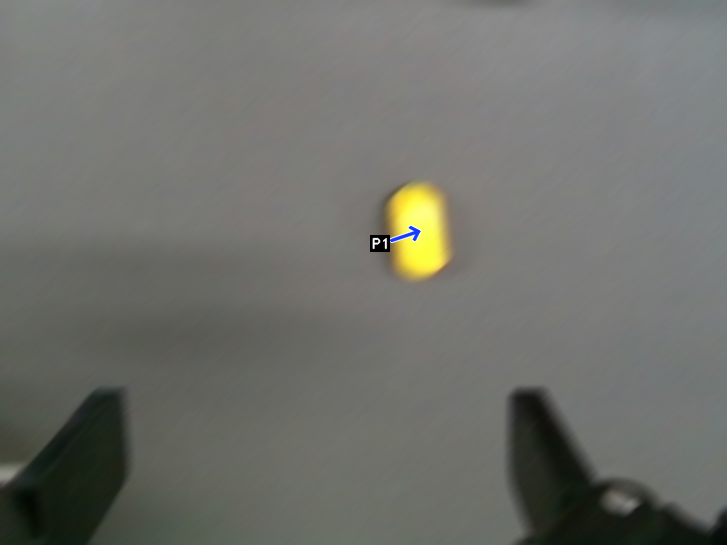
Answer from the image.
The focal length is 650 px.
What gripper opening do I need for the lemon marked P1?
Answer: 5.1 cm
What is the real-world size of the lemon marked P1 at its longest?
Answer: 8.2 cm
